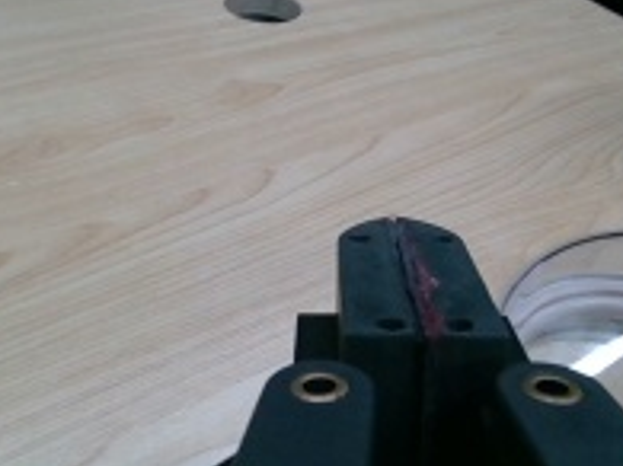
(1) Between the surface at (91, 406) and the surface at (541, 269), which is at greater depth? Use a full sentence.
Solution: Of the surface at (91, 406) and the surface at (541, 269), the one sitting further away is the surface at (91, 406).
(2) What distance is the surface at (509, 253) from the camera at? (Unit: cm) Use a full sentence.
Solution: The surface at (509, 253) appears at a camera distance of 29.7 cm.
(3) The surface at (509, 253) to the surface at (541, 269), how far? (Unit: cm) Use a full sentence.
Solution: Measured point to point, the surface at (509, 253) and the surface at (541, 269) are 15.7 cm apart.
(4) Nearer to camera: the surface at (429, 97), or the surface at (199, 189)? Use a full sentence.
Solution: Of the surface at (429, 97) and the surface at (199, 189), nearest the camera position is the surface at (199, 189).
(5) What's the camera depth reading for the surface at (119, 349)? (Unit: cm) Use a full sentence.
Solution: Judging by eye, the surface at (119, 349) is 23.6 cm from the camera.
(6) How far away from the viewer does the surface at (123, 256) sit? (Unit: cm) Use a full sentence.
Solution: From where the picture was taken, the surface at (123, 256) is about 26.8 cm away.
